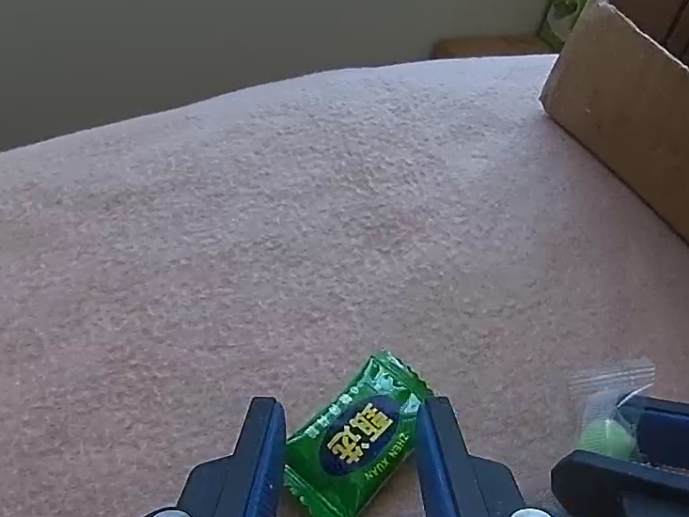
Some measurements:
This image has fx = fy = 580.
is the green candy packet located at (349, 448) left or right of the pink cloth located at (14, 347) in this picture? Right
The pink cloth located at (14, 347) doesn't move. Which direction in the frame, up or down, does the green candy packet located at (349, 448) have to travel to reach it? Up
Is the green candy packet located at (349, 448) narrow enough to fit in a gripper that opens to 0.034 meters? Reply YES or NO. YES
